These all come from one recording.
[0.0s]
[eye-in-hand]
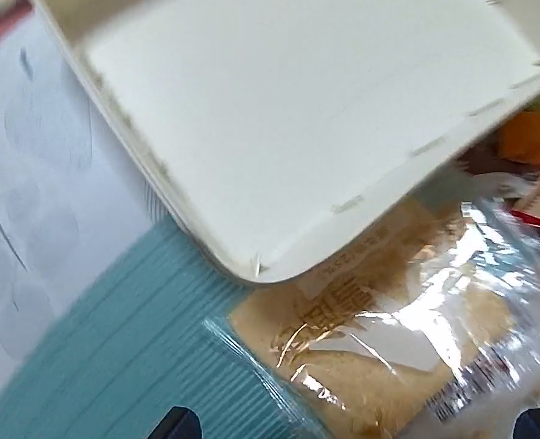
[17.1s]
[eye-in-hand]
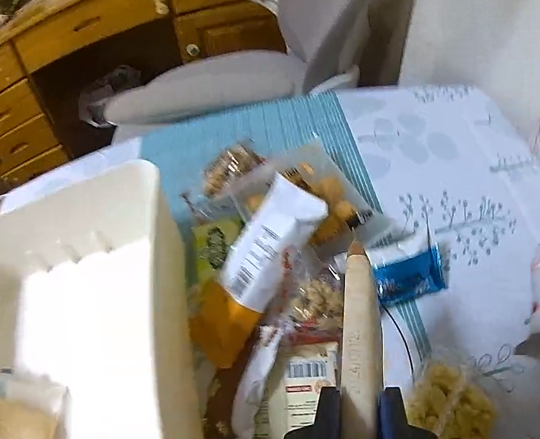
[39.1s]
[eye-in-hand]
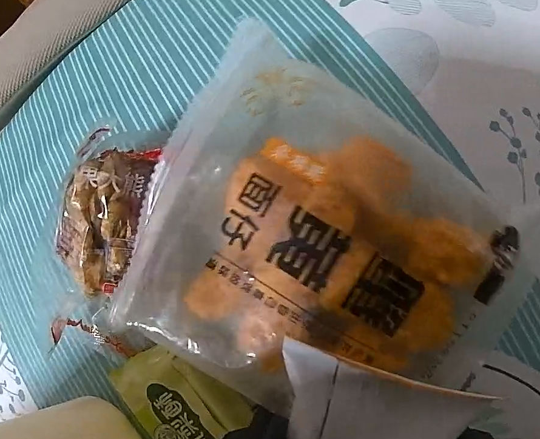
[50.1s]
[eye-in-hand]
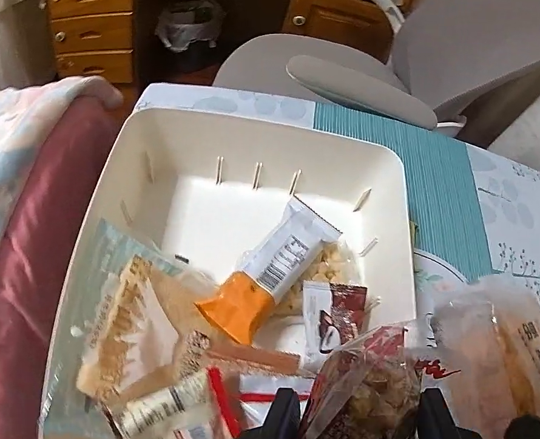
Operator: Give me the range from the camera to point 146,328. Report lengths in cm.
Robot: 24.1
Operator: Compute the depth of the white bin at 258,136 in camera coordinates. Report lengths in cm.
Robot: 32.7
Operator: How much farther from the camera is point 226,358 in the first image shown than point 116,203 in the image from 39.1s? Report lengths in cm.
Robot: 6.4
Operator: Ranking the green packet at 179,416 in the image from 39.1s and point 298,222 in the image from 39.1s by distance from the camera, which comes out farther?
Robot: green packet at 179,416 in the image from 39.1s
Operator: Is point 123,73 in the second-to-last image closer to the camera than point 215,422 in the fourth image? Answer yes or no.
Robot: yes
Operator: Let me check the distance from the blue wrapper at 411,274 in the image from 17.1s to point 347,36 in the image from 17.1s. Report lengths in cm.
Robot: 38.0
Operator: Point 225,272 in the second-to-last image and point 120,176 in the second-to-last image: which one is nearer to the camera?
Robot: point 225,272 in the second-to-last image
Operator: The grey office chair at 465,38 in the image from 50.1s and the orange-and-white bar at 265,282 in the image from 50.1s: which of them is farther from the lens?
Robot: grey office chair
